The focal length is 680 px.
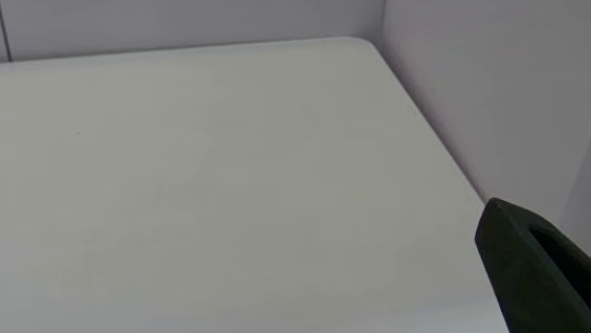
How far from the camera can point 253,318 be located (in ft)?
1.228

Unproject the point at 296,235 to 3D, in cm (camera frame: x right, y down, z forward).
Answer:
(-0.1, 4.4, 44.1)

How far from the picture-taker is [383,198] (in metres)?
0.483

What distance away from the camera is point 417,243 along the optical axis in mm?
441

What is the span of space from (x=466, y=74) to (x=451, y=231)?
138 millimetres

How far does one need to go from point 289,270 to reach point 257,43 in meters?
0.356

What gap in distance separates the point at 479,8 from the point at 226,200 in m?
0.216

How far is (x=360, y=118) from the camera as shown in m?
0.581

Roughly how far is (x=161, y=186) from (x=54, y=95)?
19.2cm

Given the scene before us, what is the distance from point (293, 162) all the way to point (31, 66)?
0.316 meters

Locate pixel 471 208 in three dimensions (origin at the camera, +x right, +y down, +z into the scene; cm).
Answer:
(11.1, 3.0, 47.5)

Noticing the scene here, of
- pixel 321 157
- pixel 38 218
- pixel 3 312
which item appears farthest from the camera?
pixel 321 157

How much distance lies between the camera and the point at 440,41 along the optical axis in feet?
1.908

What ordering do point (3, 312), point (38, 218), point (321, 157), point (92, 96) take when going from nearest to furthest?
point (3, 312)
point (38, 218)
point (321, 157)
point (92, 96)

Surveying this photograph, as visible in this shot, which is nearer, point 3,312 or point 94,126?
point 3,312

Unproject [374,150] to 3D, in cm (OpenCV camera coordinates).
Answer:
(5.7, -1.1, 53.8)

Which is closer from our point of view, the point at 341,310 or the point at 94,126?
the point at 341,310

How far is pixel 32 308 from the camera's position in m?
0.368

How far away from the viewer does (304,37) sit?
28.38 inches

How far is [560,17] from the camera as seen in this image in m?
0.410

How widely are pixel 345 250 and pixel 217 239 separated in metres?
0.081

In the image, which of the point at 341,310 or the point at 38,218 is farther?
the point at 38,218

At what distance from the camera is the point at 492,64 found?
1.612 feet
